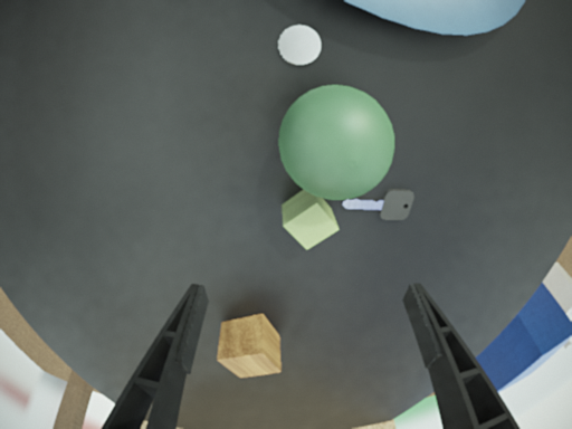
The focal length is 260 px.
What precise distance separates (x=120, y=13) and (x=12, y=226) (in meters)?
0.24

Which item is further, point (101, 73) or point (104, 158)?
point (104, 158)

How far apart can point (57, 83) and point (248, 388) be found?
0.44 metres

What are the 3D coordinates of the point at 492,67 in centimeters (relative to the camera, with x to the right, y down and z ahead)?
(14.2, -10.1, 11.8)

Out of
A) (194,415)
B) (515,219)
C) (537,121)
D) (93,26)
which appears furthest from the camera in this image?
(194,415)

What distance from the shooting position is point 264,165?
0.15 m

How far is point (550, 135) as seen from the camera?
0.467 ft

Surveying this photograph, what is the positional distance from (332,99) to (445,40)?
0.331ft

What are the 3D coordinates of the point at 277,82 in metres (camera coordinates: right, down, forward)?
(-0.005, -0.072, 0.128)

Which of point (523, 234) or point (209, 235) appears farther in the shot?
point (523, 234)

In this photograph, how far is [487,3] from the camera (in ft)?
0.28

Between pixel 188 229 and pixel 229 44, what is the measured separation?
125 millimetres

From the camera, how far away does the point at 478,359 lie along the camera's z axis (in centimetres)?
115.5

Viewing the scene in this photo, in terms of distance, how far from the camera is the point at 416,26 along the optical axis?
97 millimetres

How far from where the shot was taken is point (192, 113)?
134 mm

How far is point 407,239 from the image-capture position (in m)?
0.19

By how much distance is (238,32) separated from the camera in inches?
4.39
